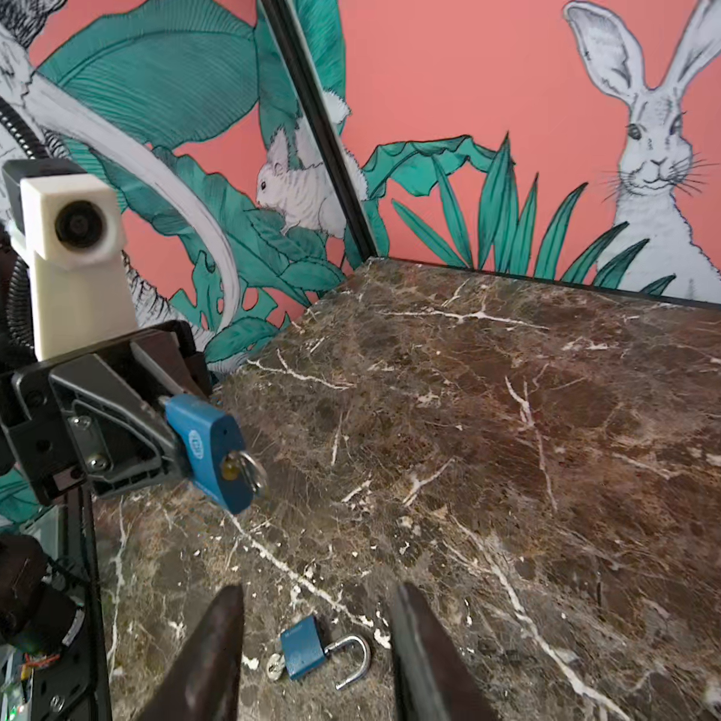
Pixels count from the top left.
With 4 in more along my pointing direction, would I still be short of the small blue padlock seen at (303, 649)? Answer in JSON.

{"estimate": true}

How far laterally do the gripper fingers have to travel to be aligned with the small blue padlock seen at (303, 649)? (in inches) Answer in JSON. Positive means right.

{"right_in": -0.2}

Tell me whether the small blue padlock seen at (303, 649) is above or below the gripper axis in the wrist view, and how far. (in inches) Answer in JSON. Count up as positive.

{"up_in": -10.5}

